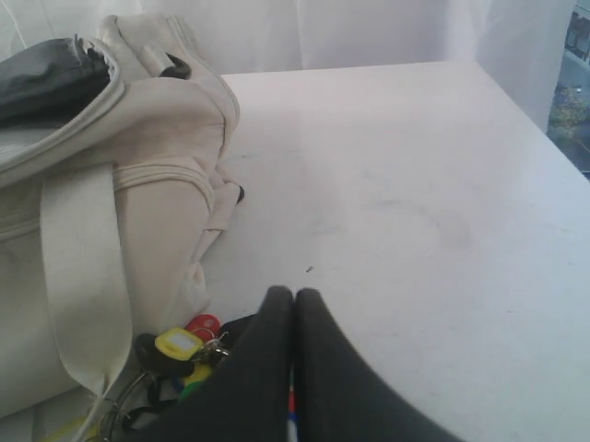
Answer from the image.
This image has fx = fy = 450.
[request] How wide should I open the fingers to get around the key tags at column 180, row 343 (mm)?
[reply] Roughly 22 millimeters
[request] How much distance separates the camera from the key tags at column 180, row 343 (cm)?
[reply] Roughly 27 centimeters
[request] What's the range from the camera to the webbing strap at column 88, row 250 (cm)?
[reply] Roughly 25 centimeters
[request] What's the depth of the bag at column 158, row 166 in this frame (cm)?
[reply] Roughly 28 centimeters
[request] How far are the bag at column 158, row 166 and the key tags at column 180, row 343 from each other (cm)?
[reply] Roughly 11 centimeters
